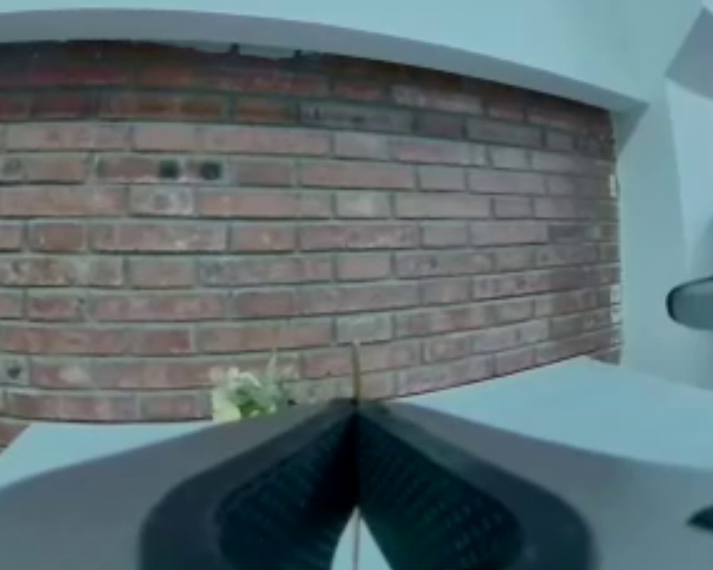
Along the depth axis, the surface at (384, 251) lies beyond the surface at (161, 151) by 144 mm.
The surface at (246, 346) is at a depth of 657 mm.
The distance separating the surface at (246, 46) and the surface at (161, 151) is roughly 252 mm.
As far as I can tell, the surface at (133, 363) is 599 mm from the camera.
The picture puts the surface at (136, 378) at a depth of 603 mm.
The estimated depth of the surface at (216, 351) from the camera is 642 mm.
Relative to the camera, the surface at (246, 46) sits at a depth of 592 mm.
